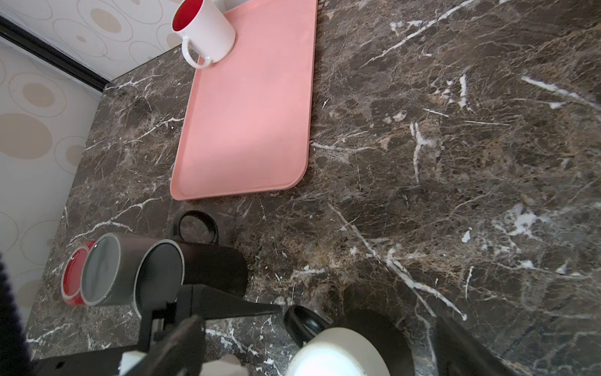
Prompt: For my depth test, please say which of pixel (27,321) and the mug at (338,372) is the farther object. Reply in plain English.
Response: Farther: pixel (27,321)

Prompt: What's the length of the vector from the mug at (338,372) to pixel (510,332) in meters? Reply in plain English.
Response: They're about 0.153 m apart.

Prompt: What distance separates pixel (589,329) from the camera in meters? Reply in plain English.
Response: Its depth is about 0.174 m.

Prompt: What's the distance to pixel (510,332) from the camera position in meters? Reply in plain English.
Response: That's 0.195 m.

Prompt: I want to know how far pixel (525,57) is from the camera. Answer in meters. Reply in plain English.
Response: It's 0.245 m away.

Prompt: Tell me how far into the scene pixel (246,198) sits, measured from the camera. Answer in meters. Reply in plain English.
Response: Around 0.380 m.

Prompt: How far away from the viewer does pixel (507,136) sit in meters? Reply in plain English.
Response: About 0.235 m.

